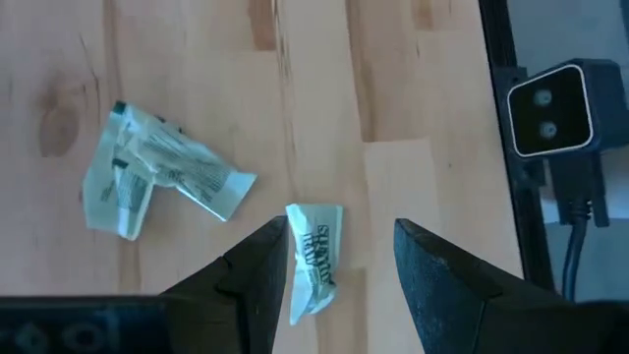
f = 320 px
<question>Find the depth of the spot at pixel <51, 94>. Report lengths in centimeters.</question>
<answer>15.4</answer>
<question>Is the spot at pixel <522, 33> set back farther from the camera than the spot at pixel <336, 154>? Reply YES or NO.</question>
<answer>YES</answer>
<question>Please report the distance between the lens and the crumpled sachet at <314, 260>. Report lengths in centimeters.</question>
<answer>16.3</answer>
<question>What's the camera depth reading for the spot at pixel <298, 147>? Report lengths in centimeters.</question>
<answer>17.7</answer>
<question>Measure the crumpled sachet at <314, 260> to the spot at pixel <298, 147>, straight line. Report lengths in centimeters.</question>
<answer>6.1</answer>
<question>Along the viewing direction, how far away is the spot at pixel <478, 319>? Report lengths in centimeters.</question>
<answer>6.2</answer>
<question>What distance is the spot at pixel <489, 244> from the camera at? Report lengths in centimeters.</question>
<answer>19.5</answer>
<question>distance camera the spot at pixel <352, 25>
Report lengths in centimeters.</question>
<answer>19.2</answer>
